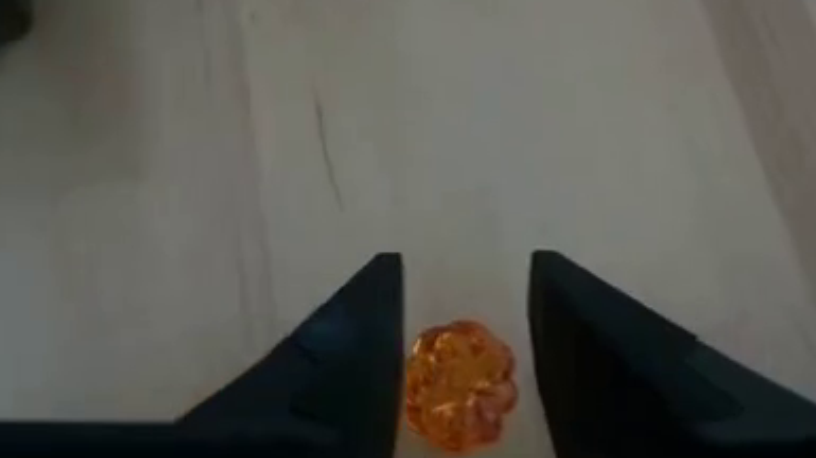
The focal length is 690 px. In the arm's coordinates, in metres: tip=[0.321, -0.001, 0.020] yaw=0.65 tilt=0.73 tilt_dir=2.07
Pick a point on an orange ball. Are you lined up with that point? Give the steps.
Orange ball: pixel (458, 374)
Spot straight below the gripper: (431, 307)
Error right in the picture ≈ 0.002 m
Error up in the picture ≈ -0.014 m
Picture right, in the arm's axes = (cos(yaw), sin(yaw)) = (cos(0.65), sin(0.65)) = (0.796, 0.605)
Picture up, in the arm's axes = (-sin(yaw), cos(yaw)) = (-0.605, 0.796)
Move = error right · picture right + error up · picture up = 0.002 · (0.796, 0.605) + (-0.014) · (-0.605, 0.796) = (0.010, -0.010) m
Target = tip + move = (0.321, -0.001) + (0.010, -0.010) = (0.331, -0.011) m
Distance to move = √(0.010² + (-0.010)²) = 0.014 m
Lined up (within 0.02 m)? 0.014 < 0.02, so yes
